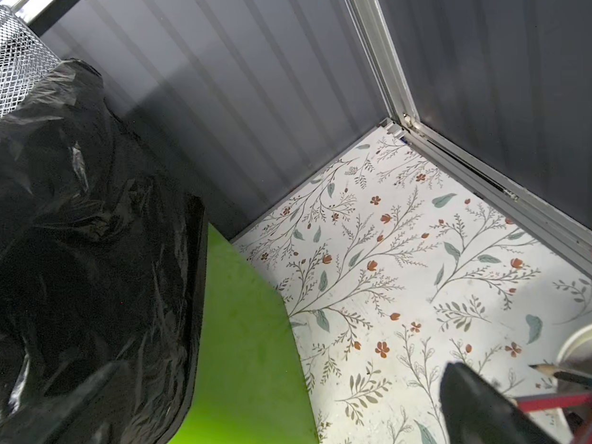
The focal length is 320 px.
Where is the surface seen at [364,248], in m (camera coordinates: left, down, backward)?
(-0.099, 0.035, -0.478)

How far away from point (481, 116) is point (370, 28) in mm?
217

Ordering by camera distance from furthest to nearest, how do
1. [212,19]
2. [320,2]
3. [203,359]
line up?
1. [320,2]
2. [212,19]
3. [203,359]

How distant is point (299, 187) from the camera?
0.633 meters

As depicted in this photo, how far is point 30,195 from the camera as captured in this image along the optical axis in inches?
5.86

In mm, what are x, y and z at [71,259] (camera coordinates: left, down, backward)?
(126, 19, -178)

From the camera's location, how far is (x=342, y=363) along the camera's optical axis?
406mm

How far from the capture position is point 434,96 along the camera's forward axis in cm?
50.1

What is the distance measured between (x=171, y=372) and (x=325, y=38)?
19.38 inches

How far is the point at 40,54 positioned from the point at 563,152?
602 mm

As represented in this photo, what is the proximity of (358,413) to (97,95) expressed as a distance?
388mm

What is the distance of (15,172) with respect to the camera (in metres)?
0.146

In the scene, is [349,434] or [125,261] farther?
[349,434]

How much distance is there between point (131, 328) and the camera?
0.625 ft

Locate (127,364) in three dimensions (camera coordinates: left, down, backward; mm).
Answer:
(94, 74, -182)

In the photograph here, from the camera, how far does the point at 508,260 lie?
37.1 cm

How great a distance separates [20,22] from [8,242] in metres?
0.372

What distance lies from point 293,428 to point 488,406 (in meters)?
0.310

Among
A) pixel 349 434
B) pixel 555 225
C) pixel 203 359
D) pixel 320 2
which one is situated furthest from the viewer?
pixel 320 2

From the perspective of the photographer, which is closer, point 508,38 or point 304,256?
point 508,38

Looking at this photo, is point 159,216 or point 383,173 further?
point 383,173

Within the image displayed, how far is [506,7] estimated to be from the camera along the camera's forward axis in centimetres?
27.5

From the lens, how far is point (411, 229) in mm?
454
